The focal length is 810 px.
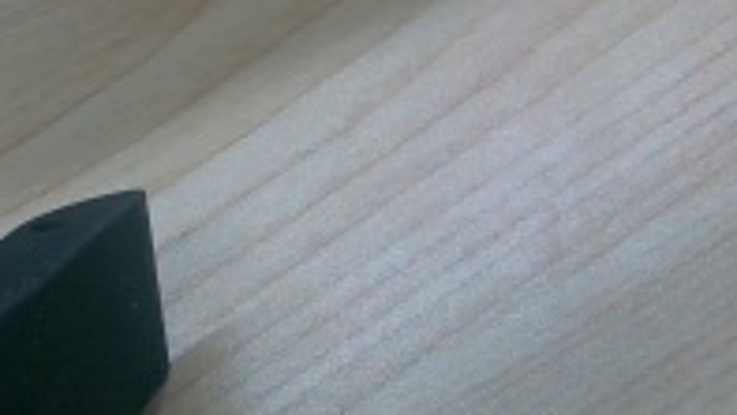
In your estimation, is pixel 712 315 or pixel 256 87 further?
pixel 256 87

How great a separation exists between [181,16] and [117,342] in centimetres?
9.8

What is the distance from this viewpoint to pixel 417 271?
0.433 feet

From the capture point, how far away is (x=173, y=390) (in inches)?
4.92

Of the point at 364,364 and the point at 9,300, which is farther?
the point at 364,364

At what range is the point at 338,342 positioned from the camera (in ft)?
0.41

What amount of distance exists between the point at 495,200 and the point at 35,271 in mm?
79

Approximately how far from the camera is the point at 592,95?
5.90 inches

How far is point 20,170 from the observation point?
151mm

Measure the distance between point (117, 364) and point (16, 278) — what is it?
0.02m

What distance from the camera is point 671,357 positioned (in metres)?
0.12

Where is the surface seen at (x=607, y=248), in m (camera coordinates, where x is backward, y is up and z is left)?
(-0.131, -0.007, -0.040)

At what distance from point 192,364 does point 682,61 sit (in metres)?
0.11

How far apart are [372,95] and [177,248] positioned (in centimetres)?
4.5

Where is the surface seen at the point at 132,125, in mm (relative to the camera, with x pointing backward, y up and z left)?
(-155, 15, 42)

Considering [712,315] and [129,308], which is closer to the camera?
[129,308]

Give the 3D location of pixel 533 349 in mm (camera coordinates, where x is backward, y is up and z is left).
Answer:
(-123, -22, -25)

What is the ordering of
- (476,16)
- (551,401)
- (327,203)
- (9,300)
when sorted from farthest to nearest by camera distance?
(476,16)
(327,203)
(551,401)
(9,300)

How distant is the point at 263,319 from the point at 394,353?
21mm

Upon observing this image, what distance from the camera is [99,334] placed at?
0.283 feet

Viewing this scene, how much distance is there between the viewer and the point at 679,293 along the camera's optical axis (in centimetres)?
12.5

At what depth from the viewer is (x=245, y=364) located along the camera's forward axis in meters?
0.13

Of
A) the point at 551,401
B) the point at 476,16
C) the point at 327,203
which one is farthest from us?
the point at 476,16
